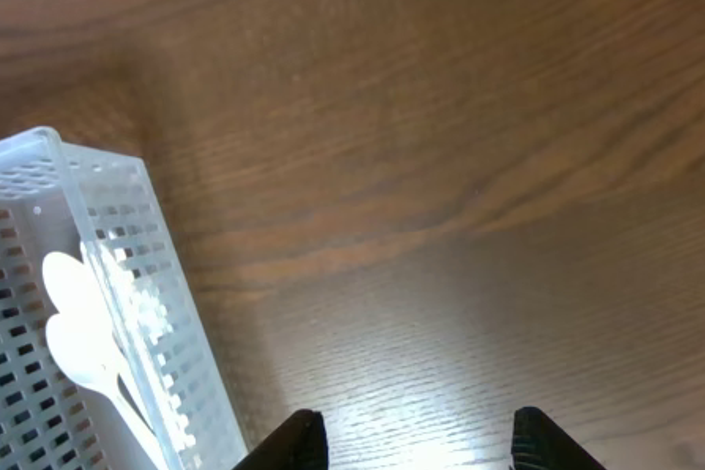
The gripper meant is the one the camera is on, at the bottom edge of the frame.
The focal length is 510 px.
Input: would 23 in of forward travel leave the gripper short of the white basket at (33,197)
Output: no
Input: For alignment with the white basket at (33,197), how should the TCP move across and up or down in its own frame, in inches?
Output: 10.5 to the left, then 1.4 down
